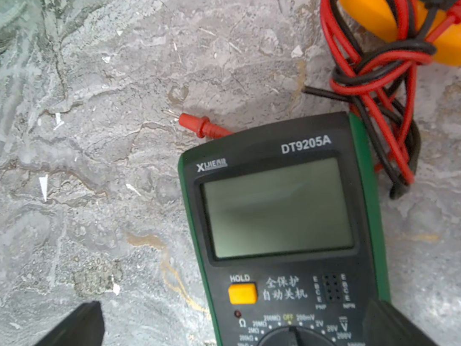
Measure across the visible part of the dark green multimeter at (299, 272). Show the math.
Actual size ≈ 8.2 cm
Opposite edges: (205, 290), (385, 257)
Size in the image = √((385 - 205)² + (290 - 257)²) = 183 px
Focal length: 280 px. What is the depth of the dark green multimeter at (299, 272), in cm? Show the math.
Distance = focal length × actual size / size in the image = 280 × 8.2 / 183 = 12.5 cm
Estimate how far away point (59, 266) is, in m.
0.217
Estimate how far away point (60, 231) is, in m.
0.217
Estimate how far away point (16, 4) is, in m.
0.235
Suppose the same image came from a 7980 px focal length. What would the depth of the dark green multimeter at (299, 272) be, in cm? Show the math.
Distance = focal length × actual size / size in the image = 7980 × 8.2 / 183 = 357.6 cm
